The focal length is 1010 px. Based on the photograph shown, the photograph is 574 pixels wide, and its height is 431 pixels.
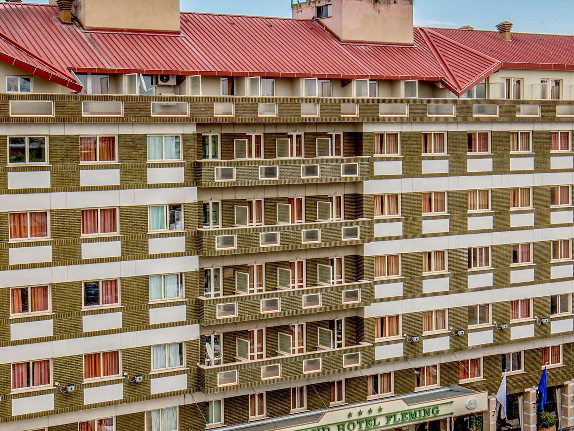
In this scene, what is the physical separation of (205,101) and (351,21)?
13481mm

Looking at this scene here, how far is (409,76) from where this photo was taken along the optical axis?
54.6 metres

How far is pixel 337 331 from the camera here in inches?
2089

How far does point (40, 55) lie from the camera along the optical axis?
156 ft

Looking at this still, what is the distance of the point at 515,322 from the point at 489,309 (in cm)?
200

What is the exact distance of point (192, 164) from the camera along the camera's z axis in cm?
4808

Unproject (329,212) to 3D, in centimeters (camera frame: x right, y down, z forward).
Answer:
(220, -17, 5228)

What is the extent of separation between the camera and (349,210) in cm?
5276

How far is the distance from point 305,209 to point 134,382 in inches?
468

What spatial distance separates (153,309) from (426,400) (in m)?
14.9

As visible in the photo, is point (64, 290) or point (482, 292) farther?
point (482, 292)

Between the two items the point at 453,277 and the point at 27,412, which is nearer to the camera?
the point at 27,412

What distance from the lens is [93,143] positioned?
46.2 metres

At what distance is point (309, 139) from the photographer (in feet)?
170

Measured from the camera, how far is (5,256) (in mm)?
44699

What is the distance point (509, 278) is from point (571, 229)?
5254 millimetres

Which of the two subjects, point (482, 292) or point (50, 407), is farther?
point (482, 292)

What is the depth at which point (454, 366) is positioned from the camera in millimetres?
55889

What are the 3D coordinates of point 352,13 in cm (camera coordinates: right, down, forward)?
(373, -1147, 5730)

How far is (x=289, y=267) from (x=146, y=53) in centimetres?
1261

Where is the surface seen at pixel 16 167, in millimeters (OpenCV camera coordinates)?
(-11244, -2049, 44562)
